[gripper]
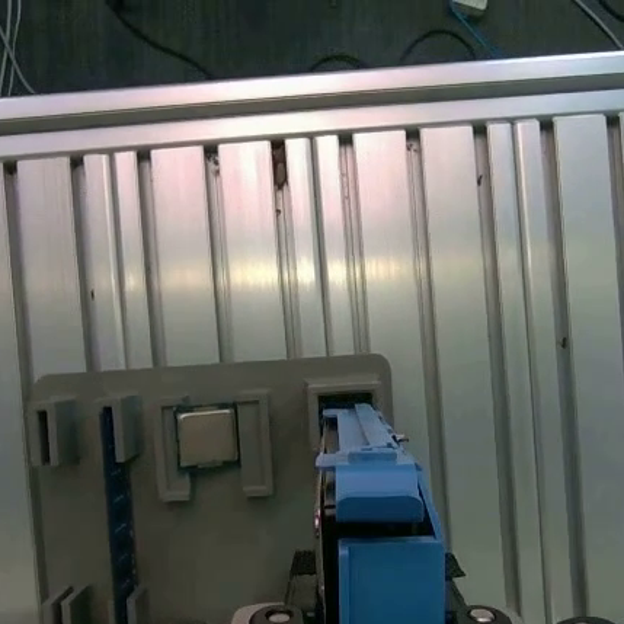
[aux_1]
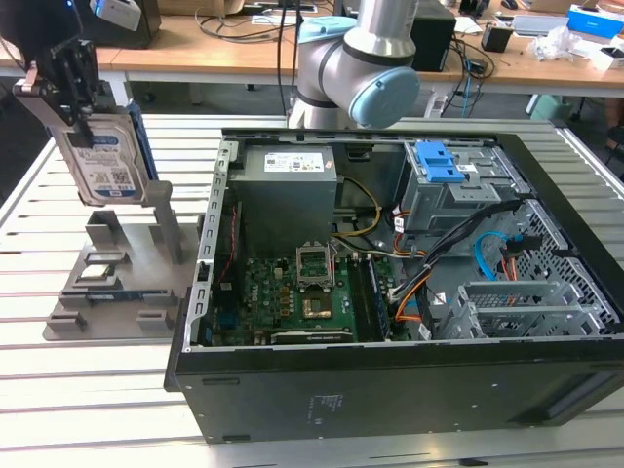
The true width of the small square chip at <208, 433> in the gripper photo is 0.032 m.
